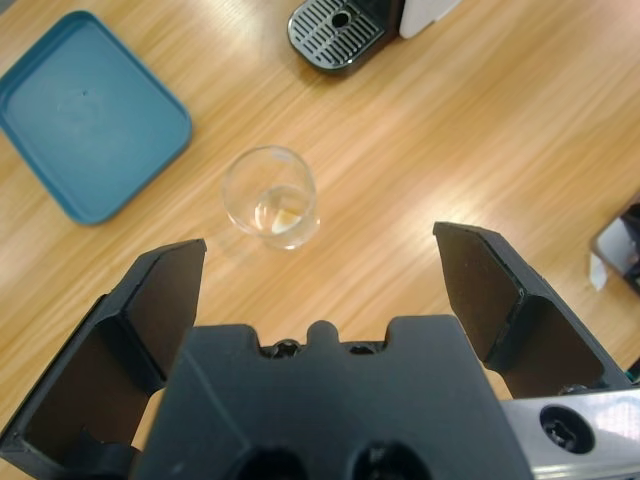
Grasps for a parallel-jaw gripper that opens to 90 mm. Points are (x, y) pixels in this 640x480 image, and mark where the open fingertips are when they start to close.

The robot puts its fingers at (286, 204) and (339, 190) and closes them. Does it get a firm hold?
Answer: Yes

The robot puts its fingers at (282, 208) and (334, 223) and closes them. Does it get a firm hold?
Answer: Yes

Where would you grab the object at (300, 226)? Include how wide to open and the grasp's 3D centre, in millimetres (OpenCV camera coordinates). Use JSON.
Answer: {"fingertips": [[297, 200], [328, 209]], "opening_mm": 32, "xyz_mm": [-14, -55, 298]}

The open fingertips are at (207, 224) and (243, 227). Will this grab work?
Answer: No

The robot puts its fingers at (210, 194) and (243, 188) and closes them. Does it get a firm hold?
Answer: Yes

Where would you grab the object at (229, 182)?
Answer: [[213, 193], [241, 192]]

